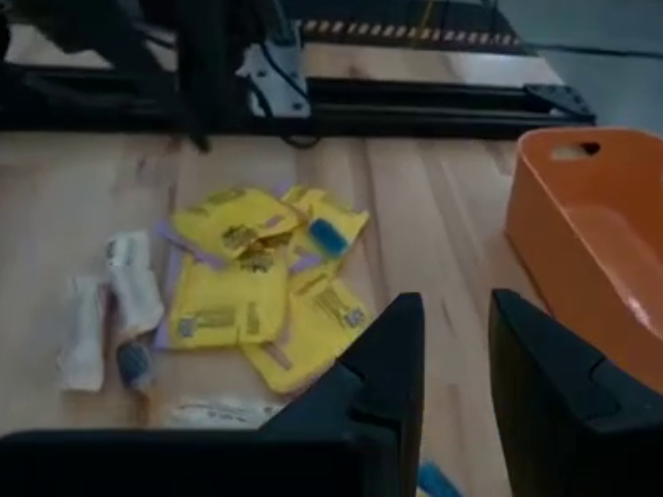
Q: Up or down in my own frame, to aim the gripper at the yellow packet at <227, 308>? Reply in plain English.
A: In the gripper frame, pointing straight at the yellow packet at <227, 308> requires the gripper to move down.
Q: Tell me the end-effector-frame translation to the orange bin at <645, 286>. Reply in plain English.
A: In the tool frame, the offset from the fingertips to the orange bin at <645, 286> is 19 cm to the right, 14 cm down and 28 cm forward.
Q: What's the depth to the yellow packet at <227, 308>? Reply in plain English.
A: The depth of the yellow packet at <227, 308> is 33 cm.
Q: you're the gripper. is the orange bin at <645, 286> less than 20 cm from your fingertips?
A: No.
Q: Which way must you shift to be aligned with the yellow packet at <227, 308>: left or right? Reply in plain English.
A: To reach the yellow packet at <227, 308>, the hand has to go left.
